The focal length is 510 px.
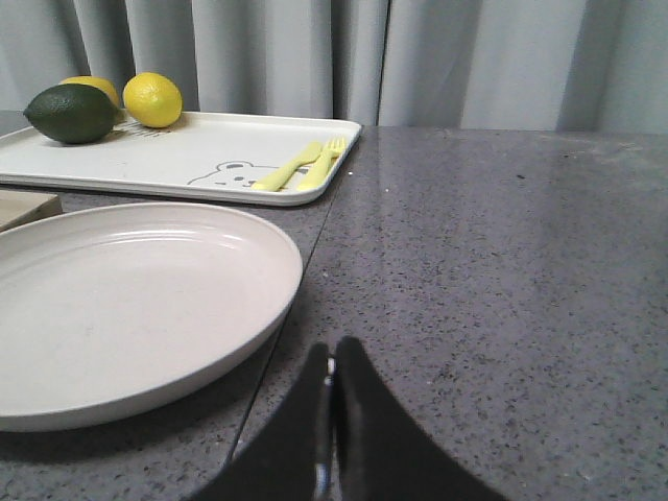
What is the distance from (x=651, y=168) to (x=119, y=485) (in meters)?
0.543

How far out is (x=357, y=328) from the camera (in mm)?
273

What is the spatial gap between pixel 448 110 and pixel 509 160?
18.8cm

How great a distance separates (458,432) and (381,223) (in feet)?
0.682

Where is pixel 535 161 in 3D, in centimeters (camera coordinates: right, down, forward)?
(21.5, -8.1, 54.2)

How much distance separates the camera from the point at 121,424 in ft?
0.698

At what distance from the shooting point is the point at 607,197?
445mm

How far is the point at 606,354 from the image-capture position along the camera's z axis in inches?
10.00

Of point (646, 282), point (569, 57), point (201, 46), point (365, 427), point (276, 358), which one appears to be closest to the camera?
point (365, 427)

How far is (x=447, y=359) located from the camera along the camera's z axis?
25.0 centimetres

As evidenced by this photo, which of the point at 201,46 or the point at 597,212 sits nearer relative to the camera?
the point at 597,212

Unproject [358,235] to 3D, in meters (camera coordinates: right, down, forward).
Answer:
(0.020, -0.002, 0.377)

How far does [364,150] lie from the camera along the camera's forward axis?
1.887ft

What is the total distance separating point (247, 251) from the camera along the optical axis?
1.074 feet

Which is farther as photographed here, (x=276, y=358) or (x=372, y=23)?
(x=372, y=23)

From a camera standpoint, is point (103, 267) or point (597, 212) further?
point (597, 212)

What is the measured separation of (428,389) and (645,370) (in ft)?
0.345

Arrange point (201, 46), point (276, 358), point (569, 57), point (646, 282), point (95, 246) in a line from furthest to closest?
point (201, 46), point (569, 57), point (95, 246), point (646, 282), point (276, 358)

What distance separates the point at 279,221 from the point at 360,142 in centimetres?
24.3

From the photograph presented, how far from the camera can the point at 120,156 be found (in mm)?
541

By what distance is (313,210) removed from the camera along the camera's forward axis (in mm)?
420

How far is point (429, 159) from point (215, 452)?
1.360 ft

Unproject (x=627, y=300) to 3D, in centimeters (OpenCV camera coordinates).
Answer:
(17.1, 3.5, 29.8)
